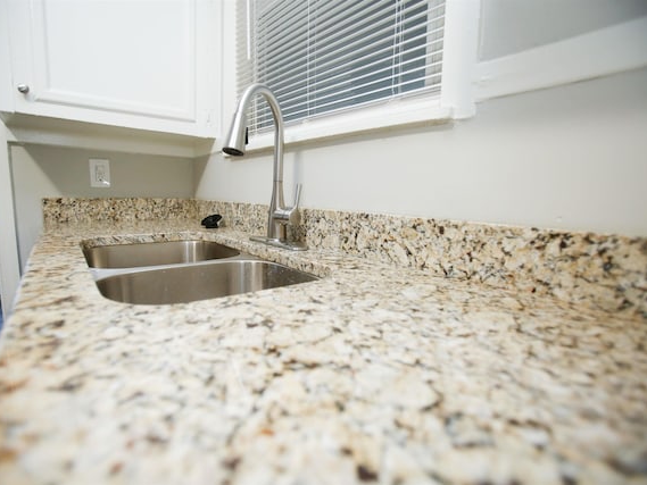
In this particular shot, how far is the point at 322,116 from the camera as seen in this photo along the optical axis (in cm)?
103

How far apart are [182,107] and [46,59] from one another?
1.46 feet

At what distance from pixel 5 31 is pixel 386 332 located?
56.4 inches

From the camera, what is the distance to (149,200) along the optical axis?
5.40 ft

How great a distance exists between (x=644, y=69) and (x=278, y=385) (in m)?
0.60

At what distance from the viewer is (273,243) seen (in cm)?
96

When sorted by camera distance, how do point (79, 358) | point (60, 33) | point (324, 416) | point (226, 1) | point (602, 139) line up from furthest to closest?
1. point (226, 1)
2. point (60, 33)
3. point (602, 139)
4. point (79, 358)
5. point (324, 416)

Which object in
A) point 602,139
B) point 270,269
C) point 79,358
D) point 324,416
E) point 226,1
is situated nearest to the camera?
point 324,416

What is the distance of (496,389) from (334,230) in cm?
66

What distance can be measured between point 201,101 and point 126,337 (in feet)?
4.39

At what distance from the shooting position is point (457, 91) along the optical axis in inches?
25.3

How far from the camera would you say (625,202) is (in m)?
0.47

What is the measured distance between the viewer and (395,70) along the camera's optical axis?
862mm

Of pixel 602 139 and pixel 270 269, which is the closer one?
pixel 602 139

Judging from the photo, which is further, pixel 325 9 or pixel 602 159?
pixel 325 9

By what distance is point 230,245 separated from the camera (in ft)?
3.58

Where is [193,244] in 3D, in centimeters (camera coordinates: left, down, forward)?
(49, 1, 124)

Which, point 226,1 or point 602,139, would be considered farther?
point 226,1

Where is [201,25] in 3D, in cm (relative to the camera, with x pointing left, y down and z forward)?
(52, -92, 139)

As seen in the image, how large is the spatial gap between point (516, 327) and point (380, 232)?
1.33 ft

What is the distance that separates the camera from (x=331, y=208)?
94 centimetres

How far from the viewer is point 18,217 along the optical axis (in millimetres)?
1347

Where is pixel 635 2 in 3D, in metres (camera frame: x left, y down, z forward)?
(-0.41, -0.31, 0.44)
